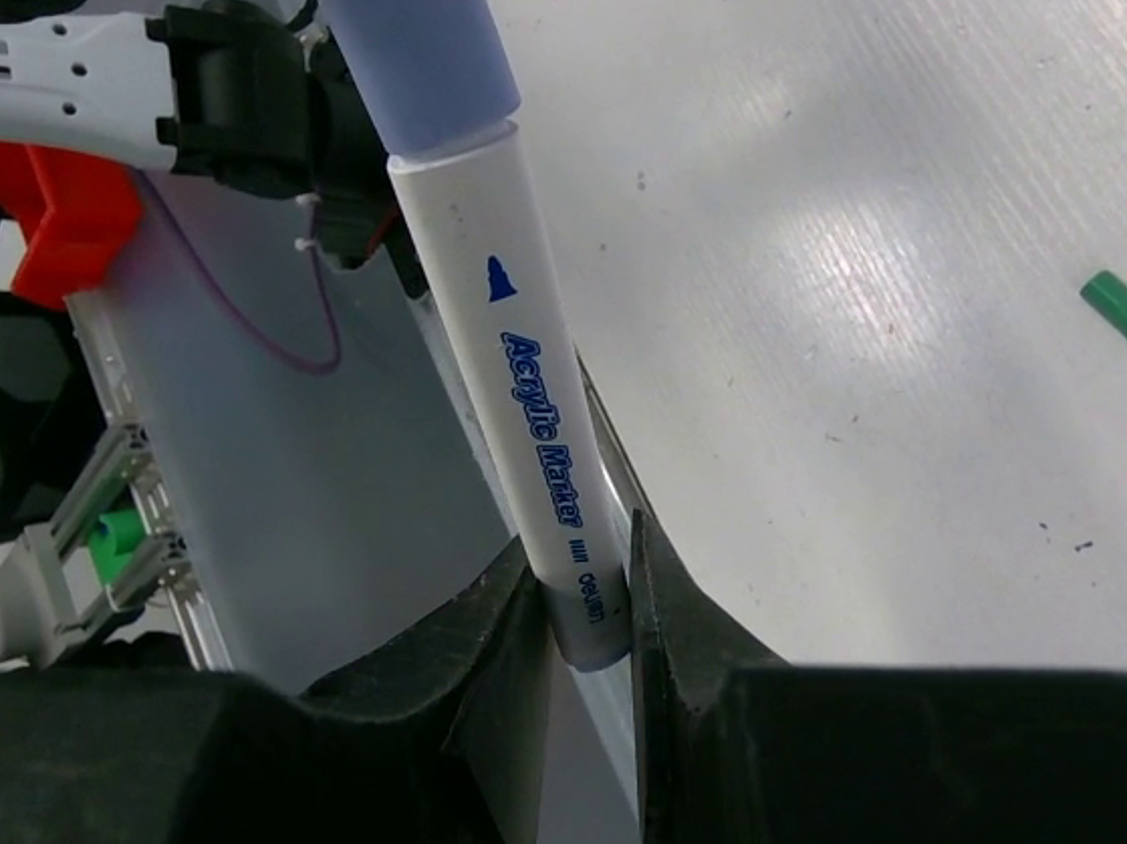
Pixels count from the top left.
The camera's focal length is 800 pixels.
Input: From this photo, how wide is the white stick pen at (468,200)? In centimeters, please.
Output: Around 1.3 centimeters
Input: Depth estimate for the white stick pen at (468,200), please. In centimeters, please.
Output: Around 8.2 centimeters
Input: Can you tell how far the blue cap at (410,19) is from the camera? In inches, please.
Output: Around 2.8 inches
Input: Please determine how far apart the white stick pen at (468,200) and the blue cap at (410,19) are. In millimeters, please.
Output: Around 17 millimeters
